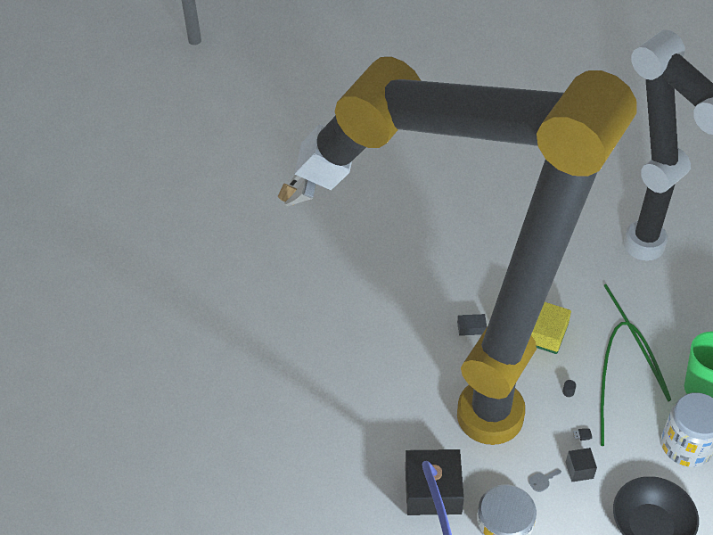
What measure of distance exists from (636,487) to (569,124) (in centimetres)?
70.2

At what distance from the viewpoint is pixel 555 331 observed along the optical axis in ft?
5.92

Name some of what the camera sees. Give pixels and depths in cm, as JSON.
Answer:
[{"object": "plug", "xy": [583, 434], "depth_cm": 171.6}, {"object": "can", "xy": [506, 511], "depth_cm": 160.5}]

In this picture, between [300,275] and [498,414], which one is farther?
[300,275]

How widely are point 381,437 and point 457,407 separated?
129 millimetres

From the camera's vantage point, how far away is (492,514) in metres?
1.60

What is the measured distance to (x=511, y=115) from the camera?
1238 mm

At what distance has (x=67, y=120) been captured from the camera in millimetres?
2198

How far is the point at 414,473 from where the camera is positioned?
162.5 centimetres

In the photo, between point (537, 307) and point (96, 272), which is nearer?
point (537, 307)

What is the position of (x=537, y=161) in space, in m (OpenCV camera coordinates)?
(0.348, -0.202, 2.104)

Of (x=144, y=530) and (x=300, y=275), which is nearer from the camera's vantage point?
(x=144, y=530)

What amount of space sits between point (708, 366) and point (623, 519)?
312 mm

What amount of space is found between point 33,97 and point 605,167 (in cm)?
115.5

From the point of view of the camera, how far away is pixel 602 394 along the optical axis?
1.76 m

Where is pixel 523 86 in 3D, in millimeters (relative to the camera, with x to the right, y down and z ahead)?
(341, -370, 2241)

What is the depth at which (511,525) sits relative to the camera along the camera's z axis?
1591 millimetres

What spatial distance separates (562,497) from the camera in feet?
5.43
